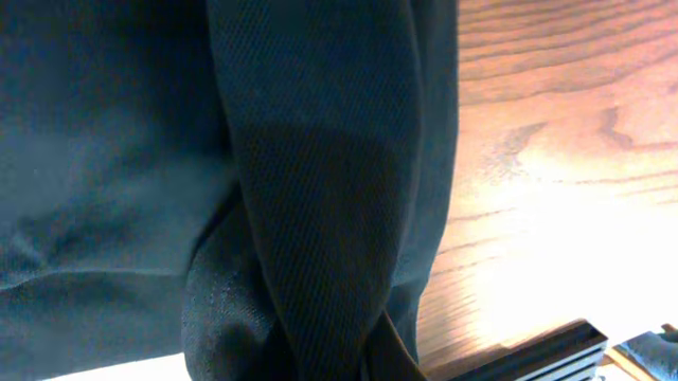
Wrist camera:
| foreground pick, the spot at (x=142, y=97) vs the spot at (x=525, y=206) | The spot at (x=142, y=97). |
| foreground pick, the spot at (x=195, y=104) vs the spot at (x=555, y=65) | The spot at (x=195, y=104). |
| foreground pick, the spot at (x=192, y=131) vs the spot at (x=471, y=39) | The spot at (x=192, y=131). |
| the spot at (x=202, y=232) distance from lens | 15.3 centimeters. |
